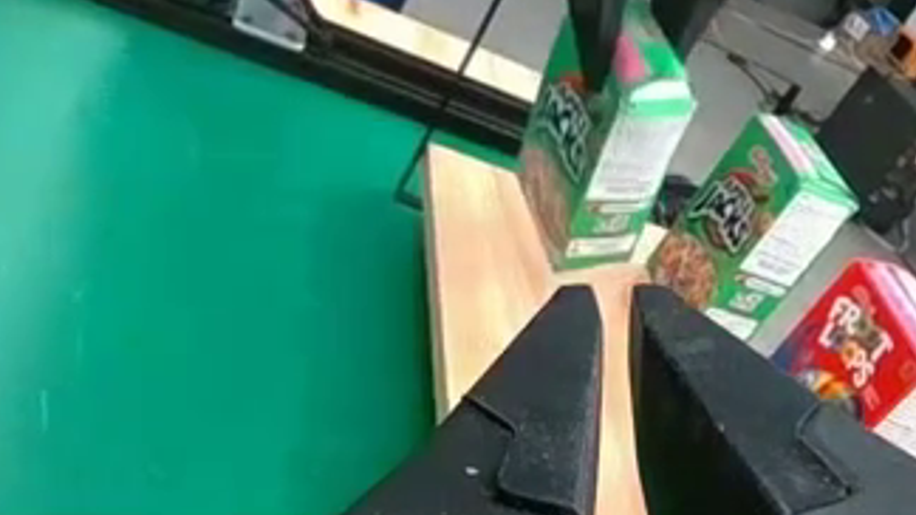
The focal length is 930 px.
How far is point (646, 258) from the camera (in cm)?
58.7
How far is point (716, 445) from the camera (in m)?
0.071
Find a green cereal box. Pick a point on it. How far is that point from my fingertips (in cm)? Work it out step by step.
Where the fingertips would meet: pixel (634, 336), depth ≈ 10.9 cm
Green cereal box: pixel (764, 213), depth ≈ 49.5 cm
Forward = object depth − fingertip depth = 49.5 − 10.9 = 38.6 cm
Right of the fingertips ≈ 10.7 cm
Down from the fingertips ≈ 0.0 cm
Total distance = √(forward² + right² + down²) = √(38.6² + 10.7² + 0.0²) = 40.1 cm
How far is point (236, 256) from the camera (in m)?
0.471
